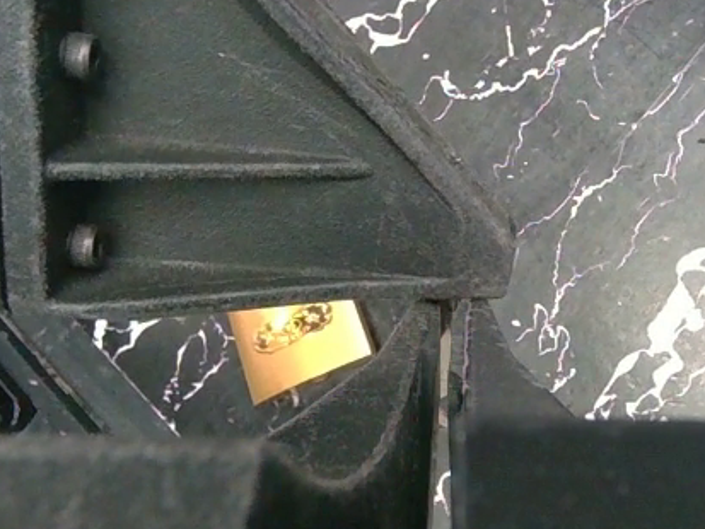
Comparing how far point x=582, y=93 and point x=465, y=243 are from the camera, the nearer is point x=465, y=243.
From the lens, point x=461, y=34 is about 13.7 inches away.
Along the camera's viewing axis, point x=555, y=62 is 12.9 inches out.
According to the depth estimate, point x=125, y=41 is 4.6 inches from the camera.
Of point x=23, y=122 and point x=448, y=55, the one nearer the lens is point x=23, y=122.
